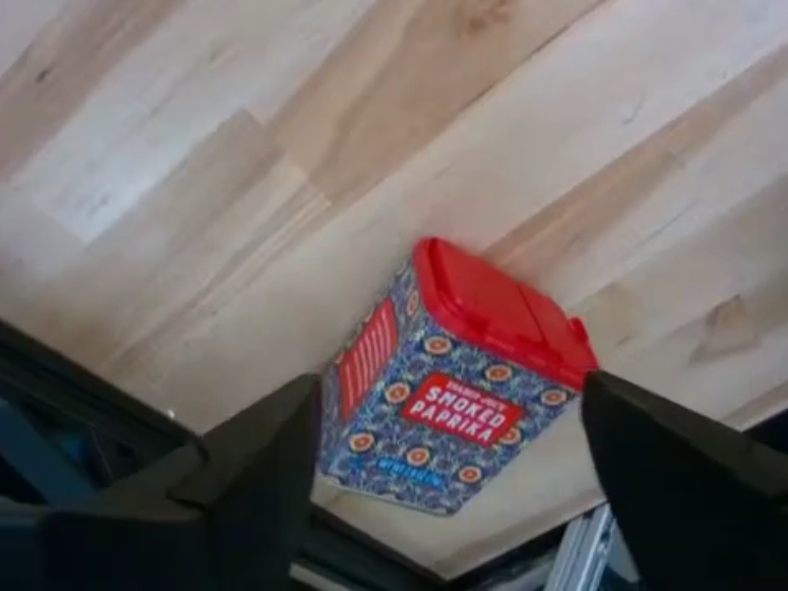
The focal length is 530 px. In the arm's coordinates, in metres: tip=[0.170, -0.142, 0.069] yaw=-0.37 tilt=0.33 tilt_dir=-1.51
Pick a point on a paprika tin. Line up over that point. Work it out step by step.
Paprika tin: at (452, 386)
Spot straight below the gripper: (400, 208)
Gap right in the image ≈ 0.009 m
Gap up in the image ≈ -0.037 m
Image right, in the arm's axes = (cos(yaw), sin(yaw)) = (cos(-0.37), sin(-0.37)) = (0.932, -0.362)
Image up, in the arm's axes = (-sin(yaw), cos(yaw)) = (0.362, 0.932)
Move = gap right × image right + gap up × image up = 0.009 × (0.932, -0.362) + (-0.037) × (0.362, 0.932) = (-0.005, -0.038) m
Target = tip + move = (0.170, -0.142) + (-0.005, -0.038) = (0.165, -0.180) m
Length of the move = √((-0.005)² + (-0.038)²) = 0.038 m
Lined up before the move (within 0.02 m)? 0.038 ≥ 0.02, so no
